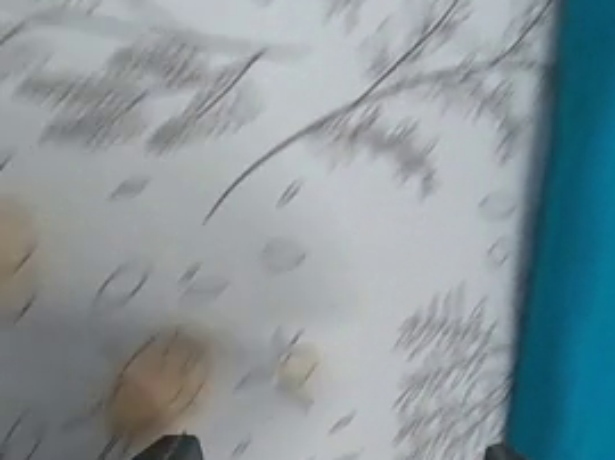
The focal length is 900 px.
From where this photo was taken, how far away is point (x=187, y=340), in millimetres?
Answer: 150
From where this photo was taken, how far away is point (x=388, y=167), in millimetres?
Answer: 167
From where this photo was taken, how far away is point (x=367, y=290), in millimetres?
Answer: 173
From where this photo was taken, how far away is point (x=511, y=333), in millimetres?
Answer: 207
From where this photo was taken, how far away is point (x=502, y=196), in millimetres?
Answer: 190
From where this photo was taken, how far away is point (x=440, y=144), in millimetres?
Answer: 174
